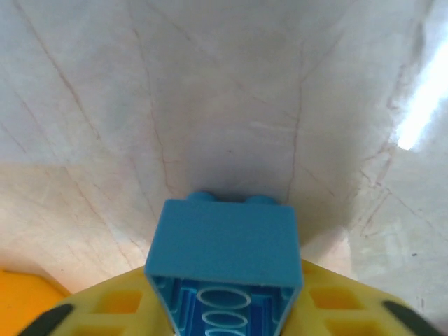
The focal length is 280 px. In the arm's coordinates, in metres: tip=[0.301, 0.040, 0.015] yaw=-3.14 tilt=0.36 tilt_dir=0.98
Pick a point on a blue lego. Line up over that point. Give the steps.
Blue lego: at (224, 246)
Where the gripper would land: (225, 272)
Offset right in the image ≈ 0.003 m
Offset up in the image ≈ 0.039 m
Image right, in the arm's axes = (cos(yaw), sin(yaw)) = (cos(-3.14), sin(-3.14)) = (-1.000, -0.002)
Image up, in the arm's axes = (-sin(yaw), cos(yaw)) = (0.002, -1.000)
Move = offset right × image right + offset up × image up = 0.003 × (-1.000, -0.002) + 0.039 × (0.002, -1.000) = (-0.003, -0.039) m
Goal = tip + move = (0.301, 0.040) + (-0.003, -0.039) = (0.298, 0.001) m
Length of the move = √((-0.003)² + (-0.039)²) = 0.039 m
Lined up before the move (within 0.02 m)? 0.039 ≥ 0.02, so no
